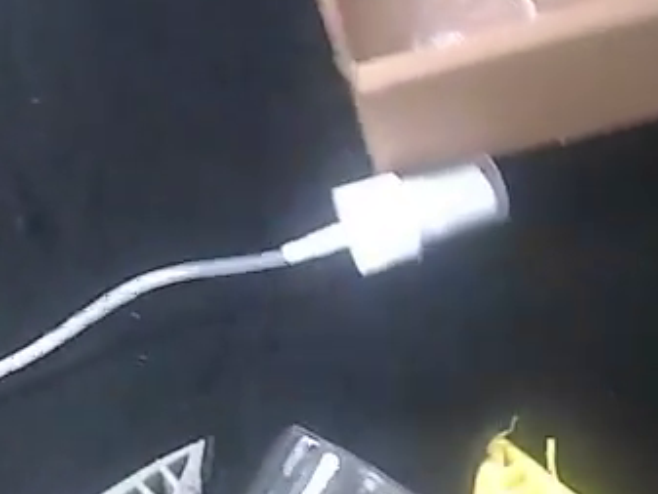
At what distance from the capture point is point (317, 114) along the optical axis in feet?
0.907

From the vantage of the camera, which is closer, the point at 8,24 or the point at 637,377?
the point at 637,377

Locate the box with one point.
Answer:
(637, 57)

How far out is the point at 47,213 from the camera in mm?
284

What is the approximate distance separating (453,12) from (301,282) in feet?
0.318

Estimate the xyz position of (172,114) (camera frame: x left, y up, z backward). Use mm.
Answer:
(50, 43, -287)

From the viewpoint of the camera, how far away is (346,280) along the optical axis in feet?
0.826

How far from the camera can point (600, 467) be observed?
8.72 inches

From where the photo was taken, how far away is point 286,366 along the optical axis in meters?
0.245

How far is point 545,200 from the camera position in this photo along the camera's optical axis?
0.252 meters

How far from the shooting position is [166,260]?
0.875 ft

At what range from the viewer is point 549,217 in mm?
249

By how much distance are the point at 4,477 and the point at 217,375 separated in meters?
0.070

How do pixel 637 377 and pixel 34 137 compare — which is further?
pixel 34 137

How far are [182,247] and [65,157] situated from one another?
0.057 metres

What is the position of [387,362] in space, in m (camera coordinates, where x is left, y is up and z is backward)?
(-0.016, -0.031, -0.239)

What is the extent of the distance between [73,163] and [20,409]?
82 mm
